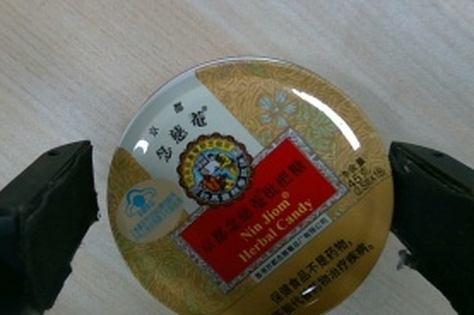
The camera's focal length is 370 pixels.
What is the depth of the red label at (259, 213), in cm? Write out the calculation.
Real size ≈ 3.6 cm
Edge pixels: (205, 262), (314, 165)
Apparent size = √((314 − 205)² + (262 − 165)²) = 146 px
Distance = focal length × real size / apparent size = 370 × 3.6 / 146 = 9.1 cm
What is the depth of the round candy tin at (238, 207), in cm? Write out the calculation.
Real size ≈ 6.8 cm
Edge pixels: (152, 294), (348, 98)
Apparent size = √((348 − 152)² + (294 − 98)²) = 277 px
Distance = focal length × real size / apparent size = 370 × 6.8 / 277 = 9.1 cm
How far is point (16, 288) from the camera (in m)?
0.064
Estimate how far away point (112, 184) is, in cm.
8.4
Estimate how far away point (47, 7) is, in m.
0.109
